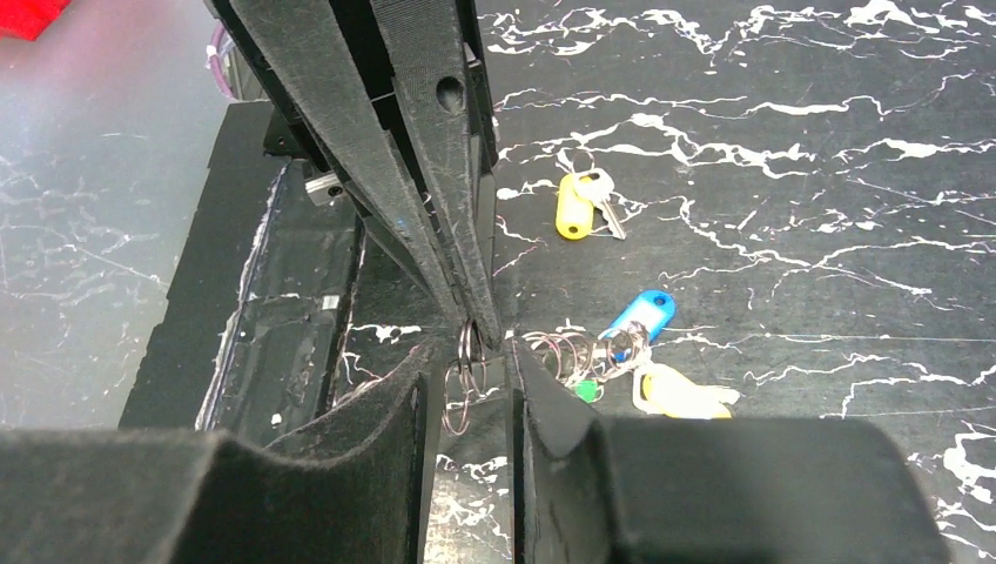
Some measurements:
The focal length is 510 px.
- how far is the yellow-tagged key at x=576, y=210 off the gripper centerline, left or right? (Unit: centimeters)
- 5.8 centimeters right or so.
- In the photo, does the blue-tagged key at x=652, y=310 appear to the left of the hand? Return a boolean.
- False
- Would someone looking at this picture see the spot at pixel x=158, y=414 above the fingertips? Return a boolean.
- False.
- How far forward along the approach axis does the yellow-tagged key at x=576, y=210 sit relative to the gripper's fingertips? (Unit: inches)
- 6.1 inches more.
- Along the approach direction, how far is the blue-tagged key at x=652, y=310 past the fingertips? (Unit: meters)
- That'd be 0.086 meters.
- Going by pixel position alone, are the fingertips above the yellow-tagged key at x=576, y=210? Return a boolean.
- False.
